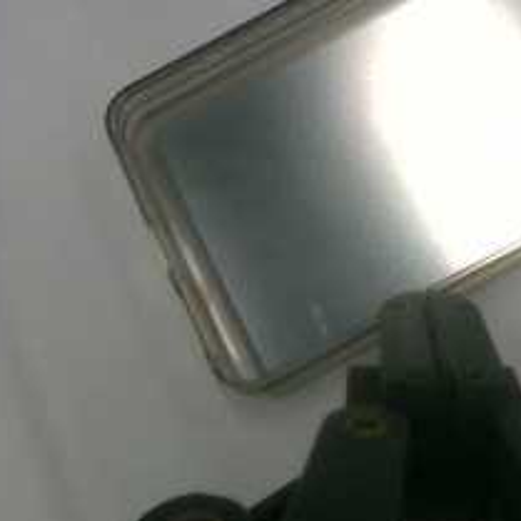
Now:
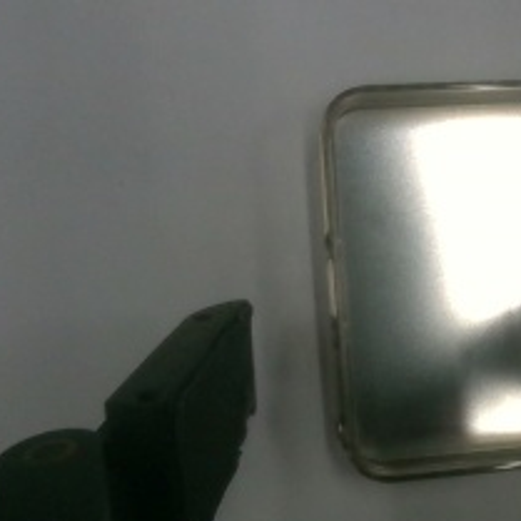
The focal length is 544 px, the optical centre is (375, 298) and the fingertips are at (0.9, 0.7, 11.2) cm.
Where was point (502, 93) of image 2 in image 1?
[249, 38]
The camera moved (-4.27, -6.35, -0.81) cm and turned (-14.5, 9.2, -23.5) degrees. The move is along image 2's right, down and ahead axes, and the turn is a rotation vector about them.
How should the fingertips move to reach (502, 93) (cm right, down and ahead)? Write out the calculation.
Match in image 1: (249, 38)
Lens distortion: small
Without the rotation = (249, 38) rotated by (14.5, -9.2, 23.5) degrees = (297, -230)
Disparity in y = -230 − 93 = -323 px
Pixels from centre = -230 − 298 = -528 px
Depth = (focal length × move down − pixels from centre × move ahead) / disparity = (544 × (-6.35) − (-528) × (-0.81)) / (-323) = (-3454.4 − 427.68) / (-323) = -3882.08 / (-323) = 12.0 cm
Right of the camera = (x − centre x) × depth / focal length = (502 − 375) × 12.0 / 544 = 2.8 cm
Down from the camera = (y − centre y) × depth / focal length = (93 − 298) × 12.0 / 544 = -4.5 cm
From the fingertips = (right, down, depth) − fingertips = (2.8, -4.5, 12.0) − (0.9, 0.7, 11.2) = (1.9, -5.2, 0.8) cm
Would the fingertips close on that exact spot? no
